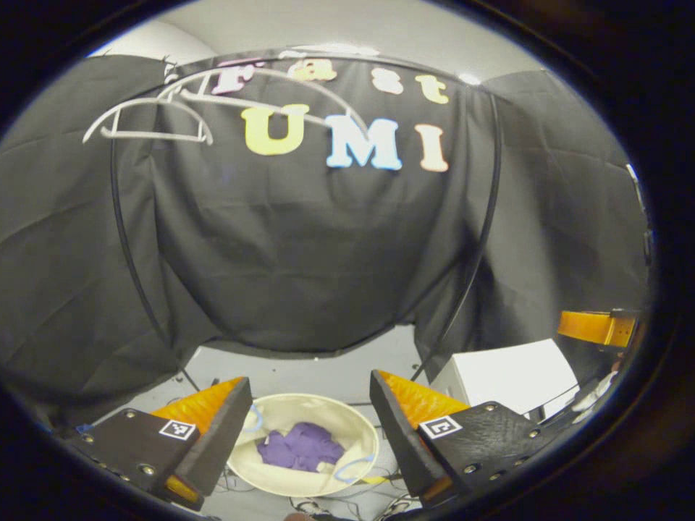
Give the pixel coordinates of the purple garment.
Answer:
(300,448)

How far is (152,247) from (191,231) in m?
0.242

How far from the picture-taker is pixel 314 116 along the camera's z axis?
868mm

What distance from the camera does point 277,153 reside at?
0.893m

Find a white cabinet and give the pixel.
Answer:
[510,376]

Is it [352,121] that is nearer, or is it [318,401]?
[318,401]

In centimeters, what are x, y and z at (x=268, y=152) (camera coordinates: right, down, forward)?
(-33.1, -56.0, 89.3)

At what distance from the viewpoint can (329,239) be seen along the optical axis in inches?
40.88

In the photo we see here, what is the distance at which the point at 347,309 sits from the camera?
120.9 cm

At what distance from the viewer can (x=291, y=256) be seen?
1.045 meters

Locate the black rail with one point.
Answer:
(303,58)

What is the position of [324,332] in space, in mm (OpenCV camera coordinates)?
(-119, 466, 1256)

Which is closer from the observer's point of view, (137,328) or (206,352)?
(137,328)

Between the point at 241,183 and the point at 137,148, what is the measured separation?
0.645 m

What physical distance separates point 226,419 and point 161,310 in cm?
122.2

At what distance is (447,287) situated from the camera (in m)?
1.301

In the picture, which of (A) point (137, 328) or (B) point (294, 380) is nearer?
(A) point (137, 328)

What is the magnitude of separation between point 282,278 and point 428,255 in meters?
0.752

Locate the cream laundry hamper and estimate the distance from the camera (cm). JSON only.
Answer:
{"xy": [303, 407], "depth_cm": 54.0}

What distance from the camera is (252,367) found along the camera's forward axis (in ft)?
3.577

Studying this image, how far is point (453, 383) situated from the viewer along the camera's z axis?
55.2 centimetres
